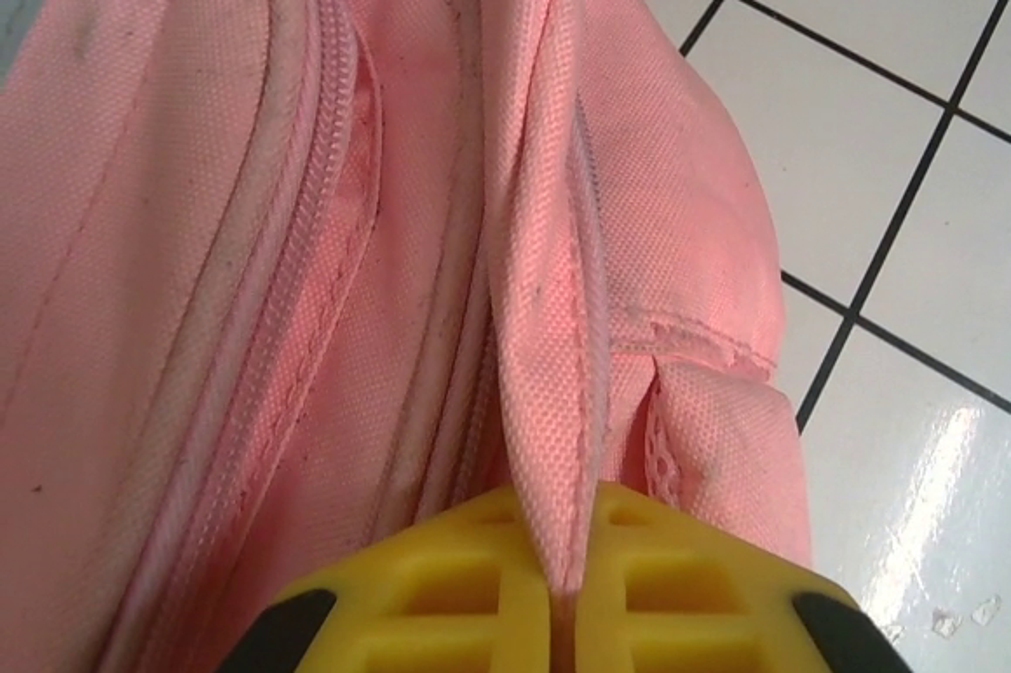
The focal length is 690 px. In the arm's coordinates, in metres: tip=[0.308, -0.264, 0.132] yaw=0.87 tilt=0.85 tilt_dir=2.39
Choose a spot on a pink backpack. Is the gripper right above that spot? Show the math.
Pink backpack: at (386, 227)
Going straight down, the gripper lands at: (564, 516)
Gap right in the picture ≈ -0.028 m
Gap up in the picture ≈ 0.043 m
Picture right, in the arm's axes = (cos(yaw), sin(yaw)) = (cos(0.87), sin(0.87)) = (0.645, 0.764)
Picture up, in the arm's axes = (-sin(yaw), cos(yaw)) = (-0.764, 0.645)
Move = gap right × picture right + gap up × picture up = -0.028 × (0.645, 0.764) + 0.043 × (-0.764, 0.645) = (-0.051, 0.006) m
New position = tip + move = (0.308, -0.264) + (-0.051, 0.006) = (0.257, -0.258) m
Length of the move = √((-0.051)² + 0.006²) = 0.051 m
Lined up (within 0.02 m)? 0.051 ≥ 0.02, so no
